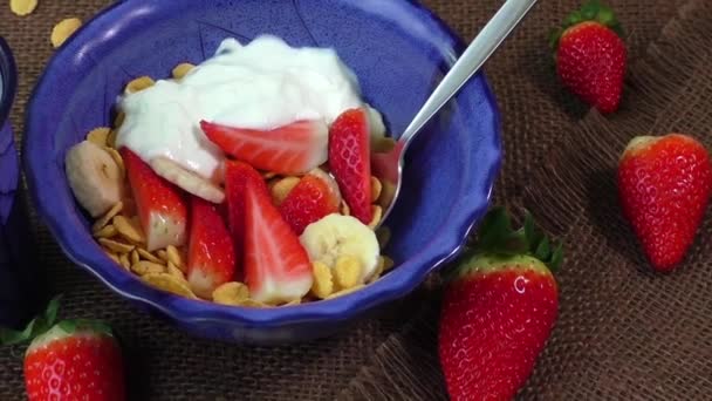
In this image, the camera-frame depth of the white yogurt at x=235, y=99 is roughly 50.8 cm.
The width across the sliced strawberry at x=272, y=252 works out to 1.8 cm.
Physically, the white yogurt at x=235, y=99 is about 8.0 cm in length.
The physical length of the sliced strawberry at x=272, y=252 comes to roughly 3.9 cm.
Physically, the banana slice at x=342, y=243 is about 2.5 cm in length.
